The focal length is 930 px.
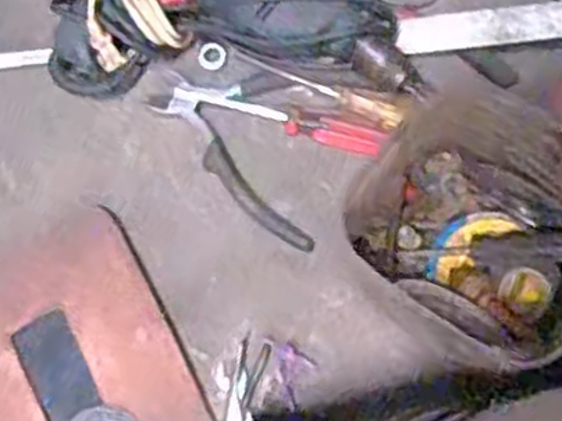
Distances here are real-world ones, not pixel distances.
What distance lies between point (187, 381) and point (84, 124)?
0.215 m

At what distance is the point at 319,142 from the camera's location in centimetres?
70.7

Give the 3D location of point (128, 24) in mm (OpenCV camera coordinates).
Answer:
(-115, -141, 702)

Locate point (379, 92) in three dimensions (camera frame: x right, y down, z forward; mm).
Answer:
(75, -90, 703)

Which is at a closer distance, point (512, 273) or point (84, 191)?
point (512, 273)

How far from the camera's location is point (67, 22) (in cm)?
71.7

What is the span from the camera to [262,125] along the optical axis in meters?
0.717

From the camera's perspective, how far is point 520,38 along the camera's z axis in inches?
26.83

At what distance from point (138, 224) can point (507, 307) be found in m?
0.287

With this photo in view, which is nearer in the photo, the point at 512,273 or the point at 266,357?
the point at 512,273

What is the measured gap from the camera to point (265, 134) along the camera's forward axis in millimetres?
716

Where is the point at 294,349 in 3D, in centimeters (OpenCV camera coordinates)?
(1.0, 10.2, 68.5)

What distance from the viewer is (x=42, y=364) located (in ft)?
2.273

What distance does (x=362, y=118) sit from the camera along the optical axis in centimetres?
70.3

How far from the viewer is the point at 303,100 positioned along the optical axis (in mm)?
714

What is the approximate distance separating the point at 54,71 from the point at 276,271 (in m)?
0.231

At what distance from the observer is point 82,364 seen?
2.265ft

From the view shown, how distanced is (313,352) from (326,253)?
73 mm

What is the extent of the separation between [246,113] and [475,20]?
189 mm

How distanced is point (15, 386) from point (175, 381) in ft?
0.377

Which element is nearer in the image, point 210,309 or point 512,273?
point 512,273
